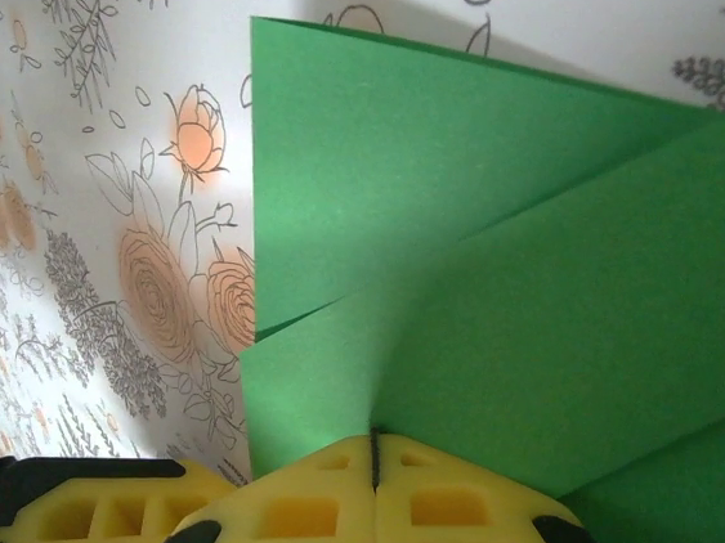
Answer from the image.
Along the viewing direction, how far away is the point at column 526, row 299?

2.5 inches

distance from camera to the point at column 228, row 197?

4.0 inches

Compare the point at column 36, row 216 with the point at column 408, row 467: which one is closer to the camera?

the point at column 408, row 467

